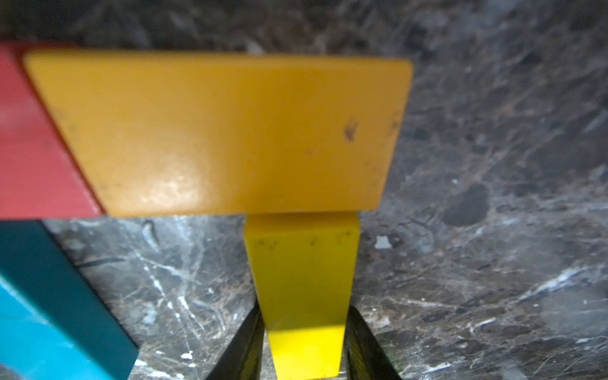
left or right of the gripper, the orange-yellow block seen at <191, 132>? Answer: left
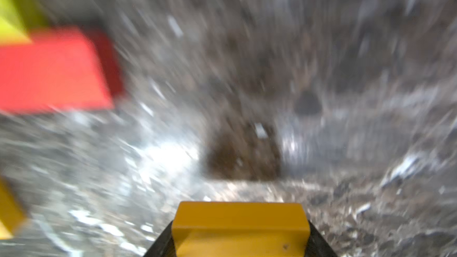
left or right of the gripper, the red block seen at <60, 73>? Answer: left
